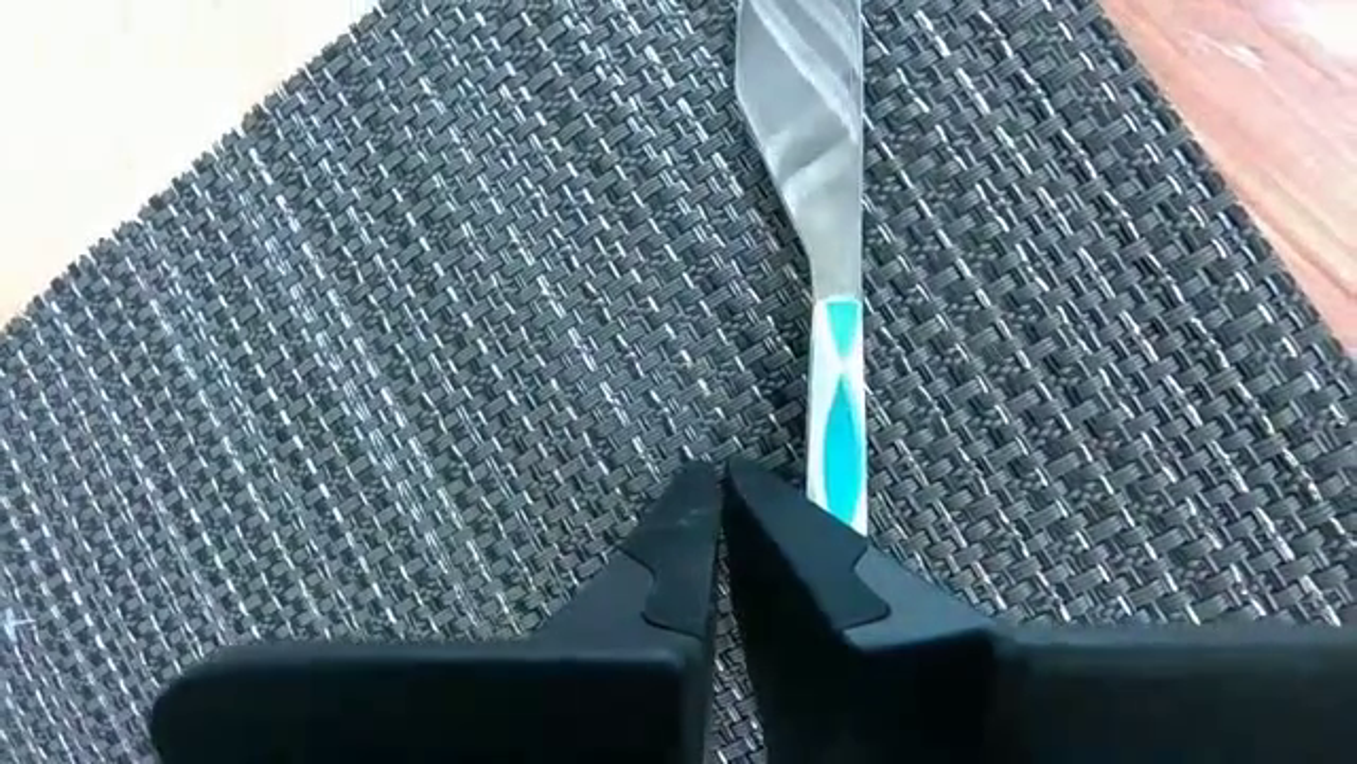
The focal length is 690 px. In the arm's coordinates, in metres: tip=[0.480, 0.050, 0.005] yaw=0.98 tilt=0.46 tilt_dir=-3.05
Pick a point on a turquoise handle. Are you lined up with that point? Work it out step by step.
Turquoise handle: pixel (842, 393)
Spot straight below the gripper: (740, 497)
Gap right in the picture: about 0.015 m
Gap up in the picture: about 0.016 m
Picture right, in the arm's axes = (cos(yaw), sin(yaw)) = (cos(0.98), sin(0.98)) = (0.557, 0.830)
Picture up, in the arm's axes = (-sin(yaw), cos(yaw)) = (-0.830, 0.557)
Move = gap right * picture right + gap up * picture up = 0.015 * (0.557, 0.830) + 0.016 * (-0.830, 0.557) = (-0.005, 0.021) m
Target = tip + move = (0.480, 0.050) + (-0.005, 0.021) = (0.475, 0.071) m
Distance to move = sqrt((-0.005)^2 + 0.021^2) = 0.022 m
Lined up (within 0.02 m)? 0.022 >= 0.02, so no
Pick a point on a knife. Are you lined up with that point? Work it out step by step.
Knife: pixel (804, 128)
Spot straight below the gripper: (740, 497)
Gap right in the picture: about 0.010 m
Gap up in the picture: about 0.056 m
Picture right, in the arm's axes = (cos(yaw), sin(yaw)) = (cos(0.98), sin(0.98)) = (0.557, 0.830)
Picture up, in the arm's axes = (-sin(yaw), cos(yaw)) = (-0.830, 0.557)
Move = gap right * picture right + gap up * picture up = 0.010 * (0.557, 0.830) + 0.056 * (-0.830, 0.557) = (-0.041, 0.039) m
Target = tip + move = (0.480, 0.050) + (-0.041, 0.039) = (0.439, 0.089) m
Distance to move = sqrt((-0.041)^2 + 0.039^2) = 0.057 m
Lined up (within 0.02 m)? 0.057 >= 0.02, so no
